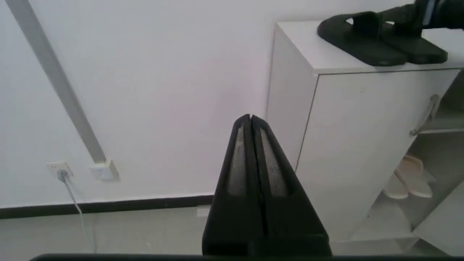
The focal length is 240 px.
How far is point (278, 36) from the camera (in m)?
0.540
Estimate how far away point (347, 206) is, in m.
0.613
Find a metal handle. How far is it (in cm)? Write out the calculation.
Position in the image: (432, 109)
Edge pixels: (416, 135), (439, 96)
Size in pixels = √((439 − 416)² + (135 − 96)²) = 45 px
True size ≈ 8.1 cm
Depth = focal length × true size ÷ size in pixels = 240 × 8.1 ÷ 45 = 43.2 cm
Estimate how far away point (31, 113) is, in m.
0.668
